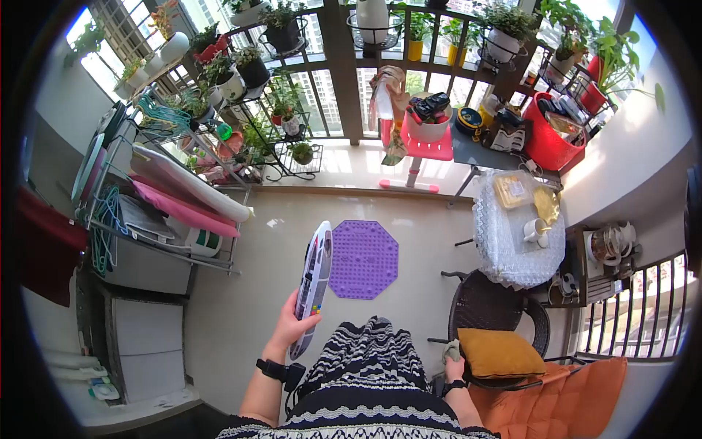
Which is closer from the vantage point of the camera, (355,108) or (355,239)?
(355,108)

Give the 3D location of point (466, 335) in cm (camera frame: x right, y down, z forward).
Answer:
(45.7, 49.0, 79.8)

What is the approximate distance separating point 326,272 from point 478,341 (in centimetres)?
68.0

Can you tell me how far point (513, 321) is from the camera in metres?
0.886

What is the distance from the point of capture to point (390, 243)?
146.1 centimetres

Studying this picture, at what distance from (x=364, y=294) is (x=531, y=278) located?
3.179ft

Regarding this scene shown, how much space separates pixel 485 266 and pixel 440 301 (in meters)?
0.545

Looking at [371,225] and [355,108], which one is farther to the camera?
[371,225]

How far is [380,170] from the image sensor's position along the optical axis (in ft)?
6.779

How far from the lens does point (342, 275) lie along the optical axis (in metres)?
1.401

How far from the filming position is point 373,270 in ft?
4.665

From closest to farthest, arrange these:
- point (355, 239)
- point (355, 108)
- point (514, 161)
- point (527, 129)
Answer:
point (527, 129), point (514, 161), point (355, 108), point (355, 239)

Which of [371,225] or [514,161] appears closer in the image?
[514,161]

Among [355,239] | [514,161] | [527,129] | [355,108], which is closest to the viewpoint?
[527,129]

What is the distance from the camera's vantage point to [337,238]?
1485mm

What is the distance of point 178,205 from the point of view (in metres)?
0.660

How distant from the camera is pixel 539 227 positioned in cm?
76.6

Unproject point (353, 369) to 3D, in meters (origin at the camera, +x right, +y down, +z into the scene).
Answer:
(-0.014, 0.345, 0.443)

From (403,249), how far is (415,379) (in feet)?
4.273

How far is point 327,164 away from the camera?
75.80 inches

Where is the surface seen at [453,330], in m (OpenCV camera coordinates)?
(0.353, 0.412, 0.720)

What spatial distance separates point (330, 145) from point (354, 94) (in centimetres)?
50.9

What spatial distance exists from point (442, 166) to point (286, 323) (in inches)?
69.20
